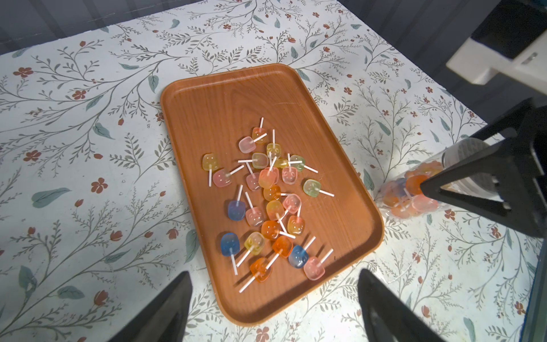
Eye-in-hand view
Query: Compared with the spot at pixel 119,94, is the spot at pixel 260,222 farther from the camera? Answer in JSON.
Result: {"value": false}
Query: Compared with the spot at pixel 441,87, is the spot at pixel 396,256 farther from the camera? Answer in JSON.
Result: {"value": false}
Query: Compared with the spot at pixel 174,171, is the spot at pixel 408,70 farther from the camera? Answer in JSON.
Result: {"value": true}
Query: Depth of the spot at pixel 339,23 from the viewer (meters)? Answer in JSON.
Result: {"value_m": 0.44}
Query: Give the 3D distance separating the spot at pixel 441,87 and the spot at pixel 174,171. Give it in meters. Answer in JSON.
Result: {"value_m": 0.55}
Query: Next, the distance between the spot at pixel 396,256 and the spot at pixel 119,94. Give it in meters. Answer in JSON.
Result: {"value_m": 0.43}
